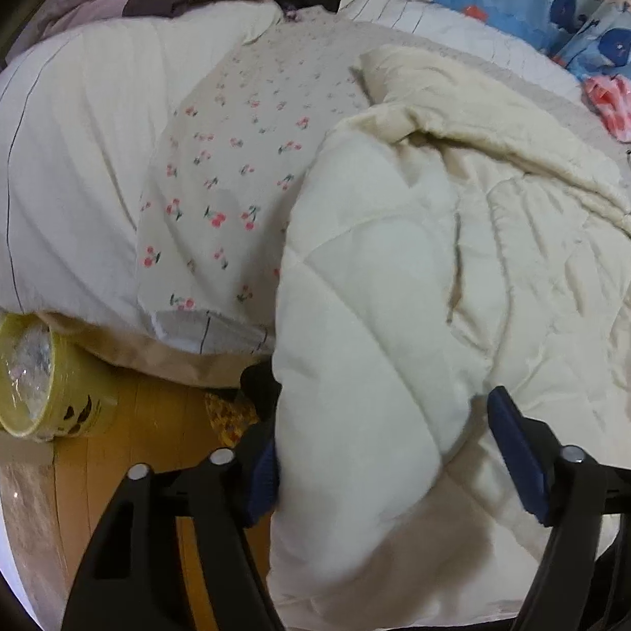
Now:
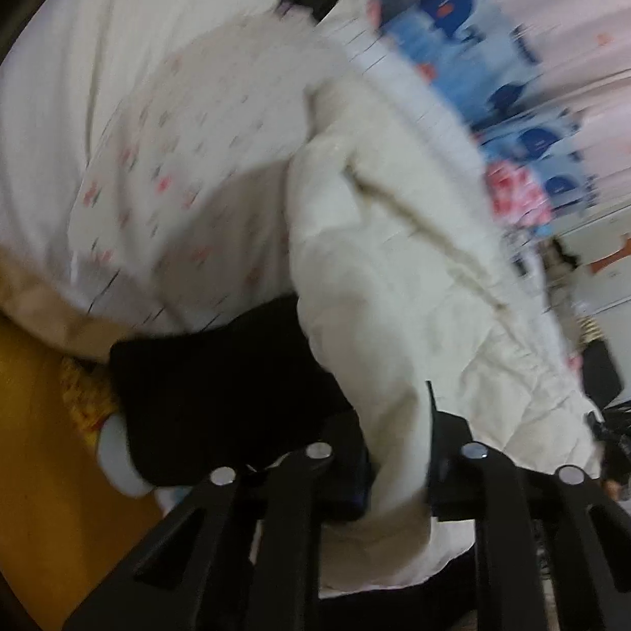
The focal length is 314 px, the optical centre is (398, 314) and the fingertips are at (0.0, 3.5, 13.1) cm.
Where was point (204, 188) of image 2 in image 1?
[263, 203]
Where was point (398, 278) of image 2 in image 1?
[518, 229]
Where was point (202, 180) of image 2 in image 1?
[259, 197]
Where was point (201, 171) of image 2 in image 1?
[255, 189]
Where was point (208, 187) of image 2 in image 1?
[267, 200]
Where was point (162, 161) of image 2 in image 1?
[208, 198]
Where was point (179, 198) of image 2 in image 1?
[240, 223]
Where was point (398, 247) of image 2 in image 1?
[509, 195]
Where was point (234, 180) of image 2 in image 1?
[294, 183]
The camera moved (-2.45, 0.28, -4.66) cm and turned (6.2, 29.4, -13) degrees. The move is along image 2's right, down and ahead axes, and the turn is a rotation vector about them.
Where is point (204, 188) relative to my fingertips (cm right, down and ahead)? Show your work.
Match in image 1: (263, 203)
Lens distortion: too large to triangulate
Depth by eye ≈ 18.9 cm
Right of the camera ≈ -14.6 cm
Down from the camera ≈ -9.4 cm
Offset = (right, down, depth) − fingertips = (-14.6, -9.4, 18.9) − (0.0, 3.5, 13.1) = (-14.6, -12.9, 5.8) cm
Between the fingers? no
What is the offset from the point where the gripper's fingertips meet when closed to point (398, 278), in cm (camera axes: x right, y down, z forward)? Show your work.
Match in image 1: (518, 229)
Lens distortion: too large to triangulate
Depth by eye ≈ 31.6 cm
Right of the camera = (x − centre x) × depth / focal length = (398 − 398) × 31.6 / 314 = 0.0 cm
Down from the camera = (y − centre y) × depth / focal length = (278 − 314) × 31.6 / 314 = -3.6 cm
Offset = (right, down, depth) − fingertips = (0.0, -3.6, 31.6) − (0.0, 3.5, 13.1) = (0.0, -7.1, 18.5) cm
Between the fingers? no
